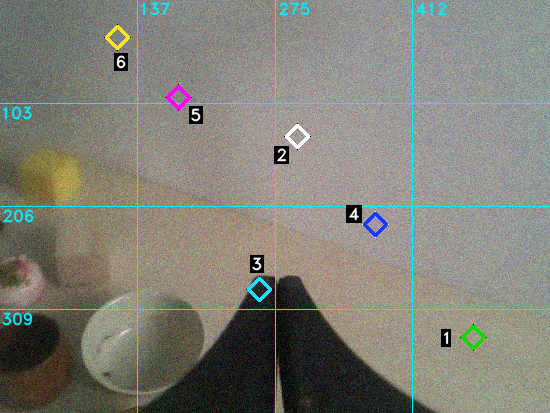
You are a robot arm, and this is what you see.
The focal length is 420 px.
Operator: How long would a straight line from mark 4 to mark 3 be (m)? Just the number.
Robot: 0.576
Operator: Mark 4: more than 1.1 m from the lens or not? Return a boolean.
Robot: false
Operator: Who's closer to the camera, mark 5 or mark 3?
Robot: mark 3
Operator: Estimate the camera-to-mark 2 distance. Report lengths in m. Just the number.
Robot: 0.615
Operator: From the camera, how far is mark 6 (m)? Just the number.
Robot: 0.620
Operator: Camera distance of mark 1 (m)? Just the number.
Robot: 0.602
